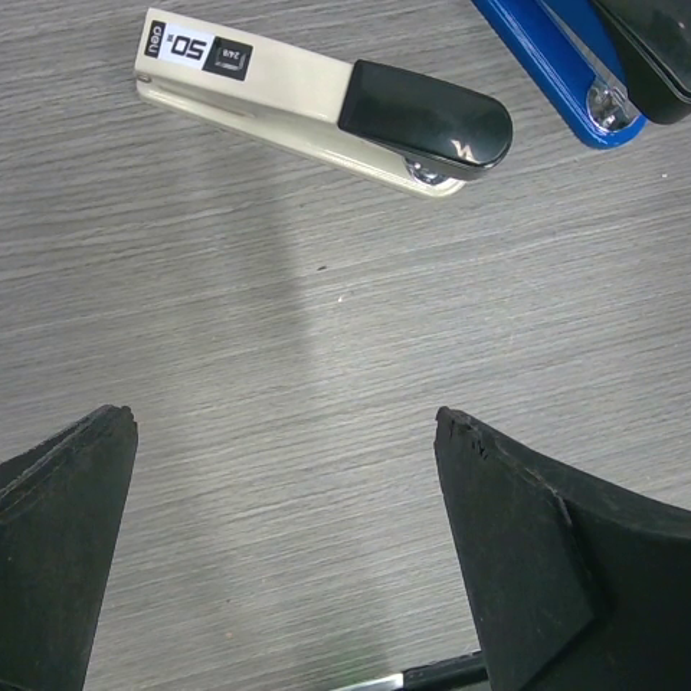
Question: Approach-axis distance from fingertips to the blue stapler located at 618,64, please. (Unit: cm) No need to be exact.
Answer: 14

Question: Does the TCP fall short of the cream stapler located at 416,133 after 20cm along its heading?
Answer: No

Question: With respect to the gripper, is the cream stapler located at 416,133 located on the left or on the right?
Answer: right

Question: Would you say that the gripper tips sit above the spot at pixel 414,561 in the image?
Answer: Yes

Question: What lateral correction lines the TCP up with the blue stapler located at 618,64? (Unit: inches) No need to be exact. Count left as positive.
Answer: -5

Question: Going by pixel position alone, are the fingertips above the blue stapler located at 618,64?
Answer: No

